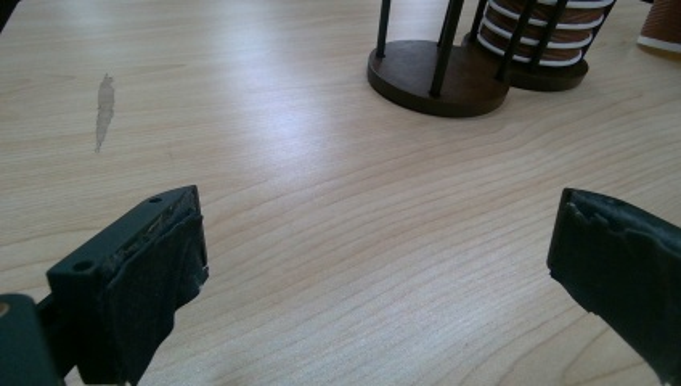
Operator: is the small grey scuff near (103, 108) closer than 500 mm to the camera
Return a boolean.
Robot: True
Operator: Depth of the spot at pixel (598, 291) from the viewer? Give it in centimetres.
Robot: 7.7 cm
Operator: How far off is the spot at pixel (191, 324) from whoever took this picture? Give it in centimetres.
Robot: 12.3 cm
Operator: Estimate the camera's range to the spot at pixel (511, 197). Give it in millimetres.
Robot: 184 mm
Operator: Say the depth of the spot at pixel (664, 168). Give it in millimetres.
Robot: 214 mm
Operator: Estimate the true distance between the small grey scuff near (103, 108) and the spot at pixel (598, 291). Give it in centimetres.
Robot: 25.7 cm
